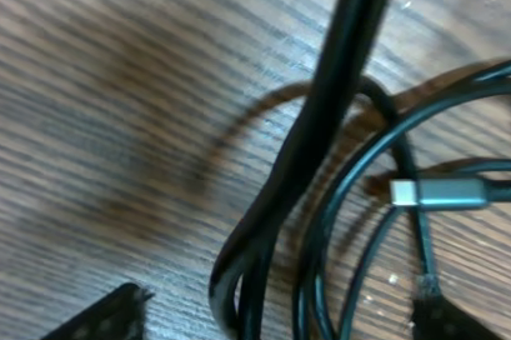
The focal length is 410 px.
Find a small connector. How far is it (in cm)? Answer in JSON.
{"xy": [437, 194], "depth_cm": 12.1}
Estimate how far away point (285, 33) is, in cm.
11.9
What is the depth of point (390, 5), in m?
0.123
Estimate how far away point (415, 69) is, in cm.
12.7
